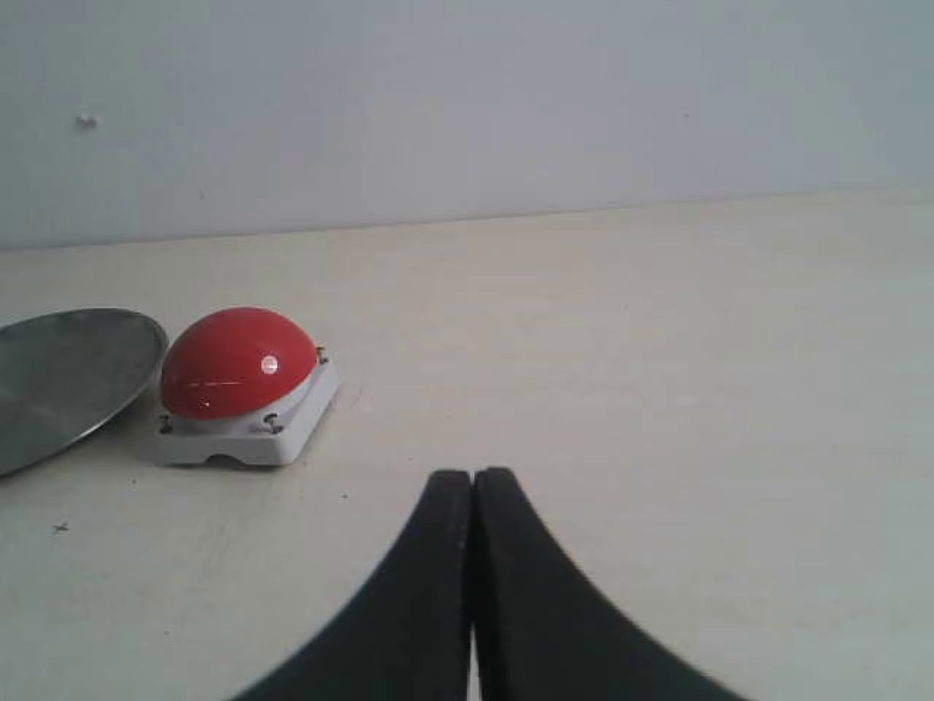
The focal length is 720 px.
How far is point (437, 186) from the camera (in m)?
0.68
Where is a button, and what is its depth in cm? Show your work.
Pixel: (237, 364)
Edges: (159, 385), (337, 388)
Span in the image = √((337 - 159)² + (388 - 385)²) = 178 px
True span ≈ 10.2 cm
Distance = focal length · true span / span in the image = 720 · 10.2 / 178 = 41.3 cm
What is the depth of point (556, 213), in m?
0.68
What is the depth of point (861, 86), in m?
0.59
